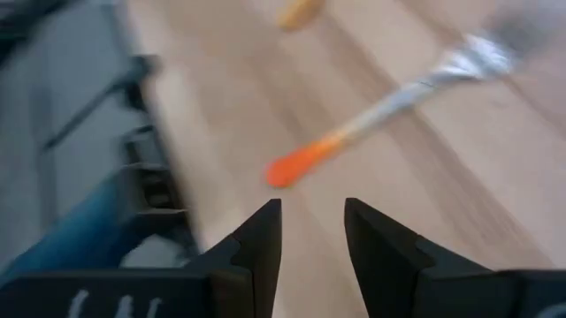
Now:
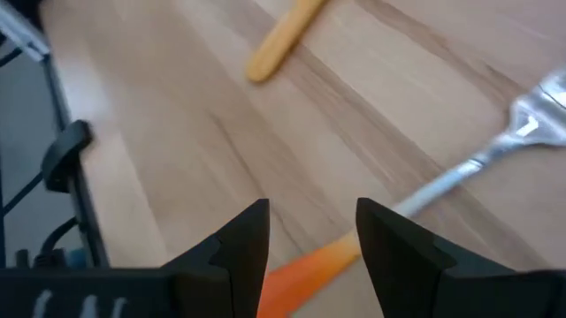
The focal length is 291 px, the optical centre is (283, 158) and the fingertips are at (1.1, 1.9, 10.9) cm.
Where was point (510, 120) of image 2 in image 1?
[442, 58]
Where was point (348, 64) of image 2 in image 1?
[354, 20]
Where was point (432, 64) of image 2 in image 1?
[405, 19]
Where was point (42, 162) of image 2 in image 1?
[113, 85]
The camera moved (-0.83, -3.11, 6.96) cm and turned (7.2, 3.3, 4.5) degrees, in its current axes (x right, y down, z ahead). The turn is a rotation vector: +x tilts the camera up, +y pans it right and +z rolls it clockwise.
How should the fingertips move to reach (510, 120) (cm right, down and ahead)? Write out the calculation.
Match in image 1: (442, 58)
Lens distortion: small
With the camera's turn undone = (442, 58) rotated by (-7.2, -3.3, -4.5) degrees = (409, 89)
Disparity in x = 409 - 510 = -101 px
Pixels from centre = 409 - 283 = 126 px
Depth = (focal length × move right - pixels from centre × move ahead) / disparity = (291 × (-0.83) - 126 × 6.96) / (-101) = (-241.53 - 876.96) / (-101) = -1118.49 / (-101) = 11.1 cm
Right of the camera = (x - centre x) × depth / focal length = (510 - 283) × 11.1 / 291 = 8.7 cm
Down from the camera = (y - centre y) × depth / focal length = (120 - 158) × 11.1 / 291 = -1.4 cm
Offset = (right, down, depth) - fingertips = (8.7, -1.4, 11.1) - (1.1, 1.9, 10.9) = (7.6, -3.3, 0.2) cm
Would the fingertips close on that exact spot? no
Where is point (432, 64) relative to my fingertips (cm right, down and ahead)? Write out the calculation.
Match in image 1: (405, 19)
Lens distortion: small
With the camera's turn undone = (405, 19) rotated by (-7.2, -3.3, -4.5) degrees = (371, 56)
Disparity in x = 371 - 432 = -61 px
Pixels from centre = 371 - 283 = 88 px
Depth = (focal length × move right - pixels from centre × move ahead) / disparity = (291 × (-0.83) - 88 × 6.96) / (-61) = (-241.53 - 612.48) / (-61) = -854.01 / (-61) = 14.0 cm
Right of the camera = (x - centre x) × depth / focal length = (432 - 283) × 14.0 / 291 = 7.2 cm
Down from the camera = (y - centre y) × depth / focal length = (64 - 158) × 14.0 / 291 = -4.5 cm
Offset = (right, down, depth) - fingertips = (7.2, -4.5, 14.0) - (1.1, 1.9, 10.9) = (6.1, -6.4, 3.1) cm
Would the fingertips close on that exact spot? no
